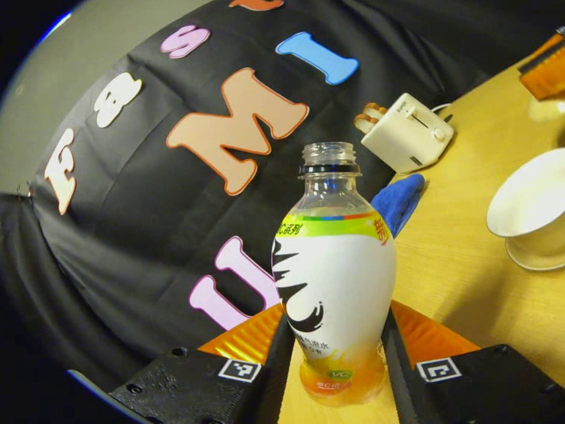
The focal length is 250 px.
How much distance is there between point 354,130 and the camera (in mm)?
629

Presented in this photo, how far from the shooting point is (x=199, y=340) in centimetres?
64.1

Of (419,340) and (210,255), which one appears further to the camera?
(210,255)

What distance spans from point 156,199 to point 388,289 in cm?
69.4

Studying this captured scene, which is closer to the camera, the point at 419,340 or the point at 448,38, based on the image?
the point at 419,340

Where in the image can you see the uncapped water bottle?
(333, 287)

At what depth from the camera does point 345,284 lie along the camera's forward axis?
84 millimetres

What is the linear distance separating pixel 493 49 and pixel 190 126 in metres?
1.04

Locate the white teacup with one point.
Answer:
[539,199]

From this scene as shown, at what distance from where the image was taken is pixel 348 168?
9.5cm

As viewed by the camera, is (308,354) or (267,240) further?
(267,240)

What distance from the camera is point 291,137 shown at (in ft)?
2.04

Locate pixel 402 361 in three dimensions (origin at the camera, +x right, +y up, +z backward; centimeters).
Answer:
(3.8, -6.2, -6.2)

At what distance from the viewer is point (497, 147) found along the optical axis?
0.758ft

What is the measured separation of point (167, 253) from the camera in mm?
649

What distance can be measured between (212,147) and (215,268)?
37.1 centimetres

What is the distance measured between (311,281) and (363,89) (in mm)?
756

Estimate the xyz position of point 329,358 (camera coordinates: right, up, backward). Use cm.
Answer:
(1.7, -7.9, -9.2)

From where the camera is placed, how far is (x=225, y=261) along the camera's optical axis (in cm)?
64.2
